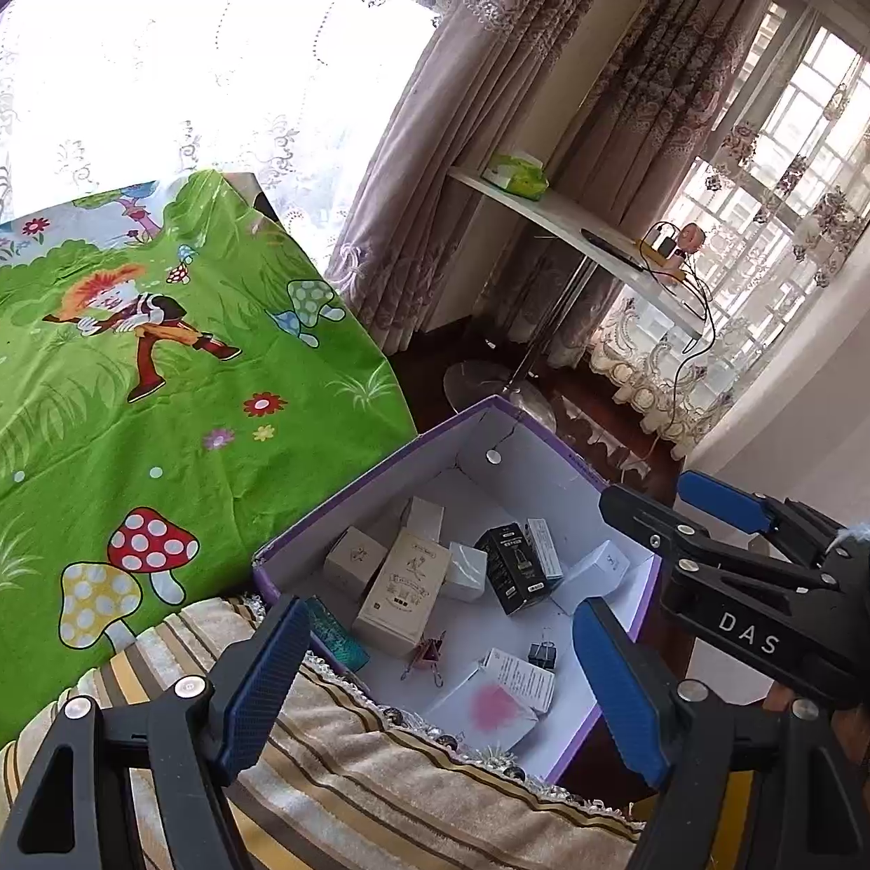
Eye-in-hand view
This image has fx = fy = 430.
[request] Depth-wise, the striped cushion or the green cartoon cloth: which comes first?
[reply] the striped cushion
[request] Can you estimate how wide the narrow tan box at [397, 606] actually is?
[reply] ~5.1 cm
